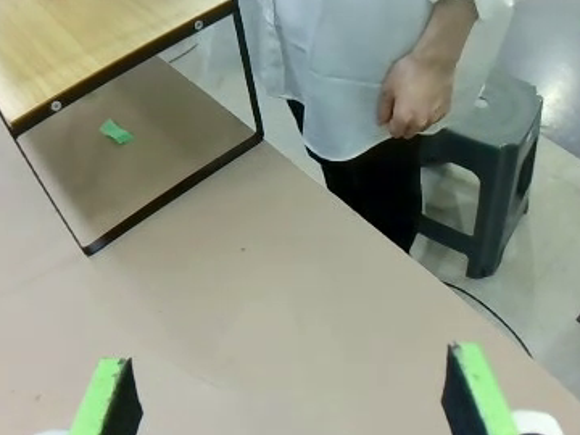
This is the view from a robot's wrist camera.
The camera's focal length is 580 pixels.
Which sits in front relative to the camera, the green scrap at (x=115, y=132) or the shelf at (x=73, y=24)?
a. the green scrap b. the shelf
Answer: b
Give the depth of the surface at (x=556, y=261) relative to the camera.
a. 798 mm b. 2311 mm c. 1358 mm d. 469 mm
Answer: c
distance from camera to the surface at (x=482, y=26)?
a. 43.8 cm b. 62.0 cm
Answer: b
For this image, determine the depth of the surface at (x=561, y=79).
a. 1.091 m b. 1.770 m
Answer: b
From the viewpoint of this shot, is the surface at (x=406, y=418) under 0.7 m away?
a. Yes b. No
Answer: a
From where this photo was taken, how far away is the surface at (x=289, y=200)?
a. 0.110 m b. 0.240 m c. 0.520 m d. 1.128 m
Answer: c
